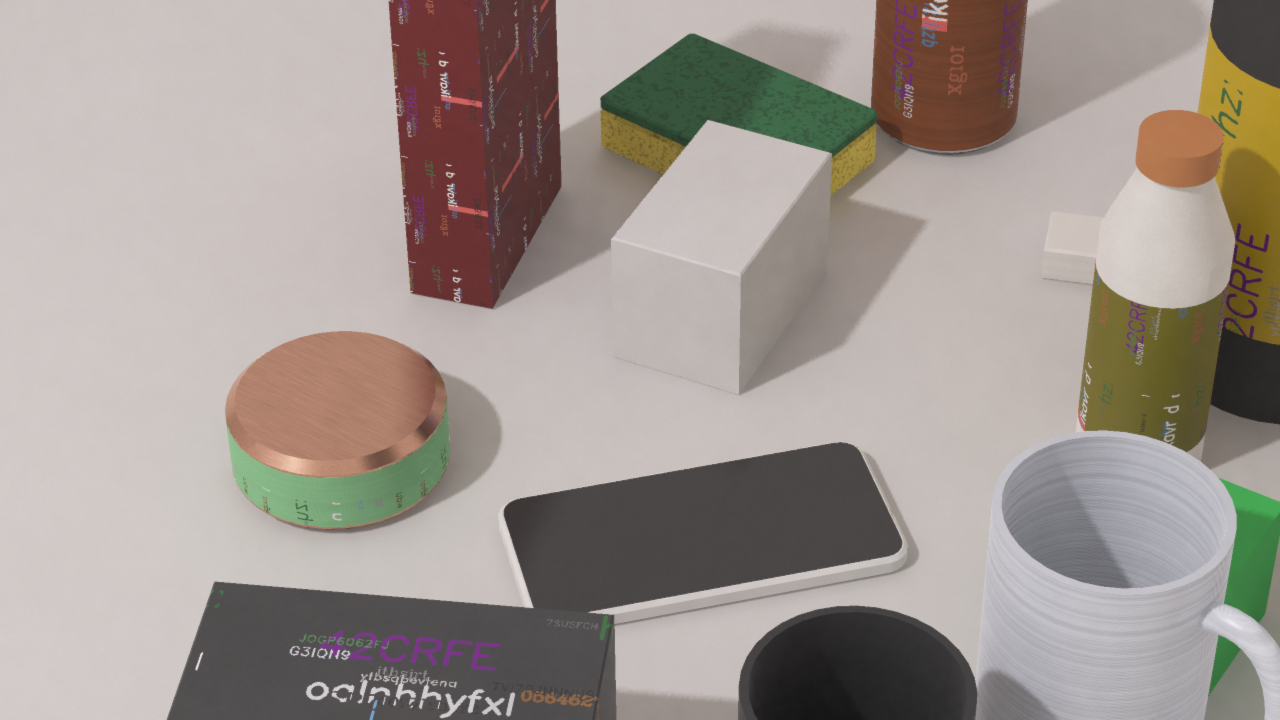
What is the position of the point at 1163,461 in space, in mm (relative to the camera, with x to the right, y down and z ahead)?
(175, 34, 954)

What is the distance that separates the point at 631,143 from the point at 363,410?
0.233 m

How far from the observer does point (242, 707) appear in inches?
36.17

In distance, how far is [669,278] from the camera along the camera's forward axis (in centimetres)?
112.7

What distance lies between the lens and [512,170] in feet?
3.876

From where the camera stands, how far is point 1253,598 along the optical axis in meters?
1.025

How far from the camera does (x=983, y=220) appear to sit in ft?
4.058

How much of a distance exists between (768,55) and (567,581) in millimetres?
371

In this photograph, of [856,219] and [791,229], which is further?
[856,219]

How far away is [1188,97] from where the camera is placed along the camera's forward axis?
51.48 inches

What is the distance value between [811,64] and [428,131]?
25.5cm

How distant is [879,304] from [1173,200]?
0.628ft

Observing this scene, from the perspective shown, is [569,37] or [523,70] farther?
[569,37]

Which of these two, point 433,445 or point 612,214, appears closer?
point 433,445

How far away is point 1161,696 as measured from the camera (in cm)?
93.2

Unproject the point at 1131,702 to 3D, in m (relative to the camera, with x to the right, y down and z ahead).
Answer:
(0.160, 0.111, 0.929)

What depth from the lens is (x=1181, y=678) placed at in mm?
932
